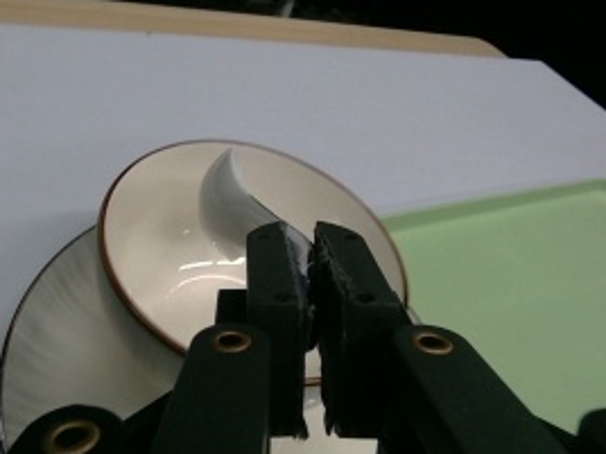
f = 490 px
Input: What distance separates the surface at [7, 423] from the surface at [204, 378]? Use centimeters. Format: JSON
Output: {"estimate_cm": 12.1}
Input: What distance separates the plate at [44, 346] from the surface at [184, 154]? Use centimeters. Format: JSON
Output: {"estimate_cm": 9.2}
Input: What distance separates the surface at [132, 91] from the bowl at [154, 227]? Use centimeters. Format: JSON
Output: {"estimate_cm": 18.3}
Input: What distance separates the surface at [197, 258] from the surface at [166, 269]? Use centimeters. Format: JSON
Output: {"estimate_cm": 1.6}
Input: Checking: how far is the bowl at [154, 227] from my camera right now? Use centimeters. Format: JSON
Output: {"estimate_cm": 19.7}
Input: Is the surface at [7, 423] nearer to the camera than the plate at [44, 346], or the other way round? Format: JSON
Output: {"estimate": "surface at [7, 423]"}
